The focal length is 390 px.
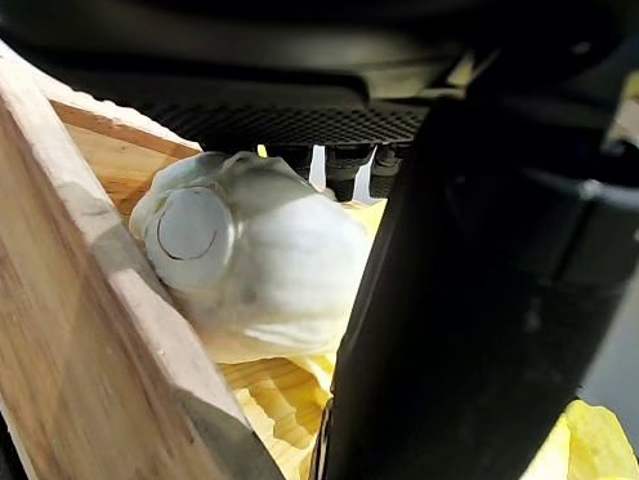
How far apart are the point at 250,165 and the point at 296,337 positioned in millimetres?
51

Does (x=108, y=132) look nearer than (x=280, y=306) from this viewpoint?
No

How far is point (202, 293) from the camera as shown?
10.2 centimetres

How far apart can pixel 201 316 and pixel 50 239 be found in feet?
0.170

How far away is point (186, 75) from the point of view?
0.176 feet

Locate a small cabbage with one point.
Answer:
[249, 267]

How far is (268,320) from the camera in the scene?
0.107 m

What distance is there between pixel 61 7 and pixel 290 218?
0.071 metres

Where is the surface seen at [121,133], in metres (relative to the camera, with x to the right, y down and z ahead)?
(-0.087, -0.047, 0.174)

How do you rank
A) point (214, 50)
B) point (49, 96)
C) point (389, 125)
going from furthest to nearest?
point (49, 96) → point (389, 125) → point (214, 50)

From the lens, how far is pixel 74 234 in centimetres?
10.7

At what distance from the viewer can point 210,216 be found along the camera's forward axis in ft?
0.329

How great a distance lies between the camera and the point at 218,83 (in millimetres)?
56

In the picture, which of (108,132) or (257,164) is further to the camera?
(108,132)

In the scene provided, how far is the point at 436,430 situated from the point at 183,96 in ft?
0.205

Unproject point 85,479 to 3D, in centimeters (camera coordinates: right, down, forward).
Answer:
(-6.2, 6.4, 10.4)

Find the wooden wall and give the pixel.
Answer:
(56,306)

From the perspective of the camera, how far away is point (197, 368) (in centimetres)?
9.4

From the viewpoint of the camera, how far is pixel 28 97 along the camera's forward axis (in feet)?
0.446
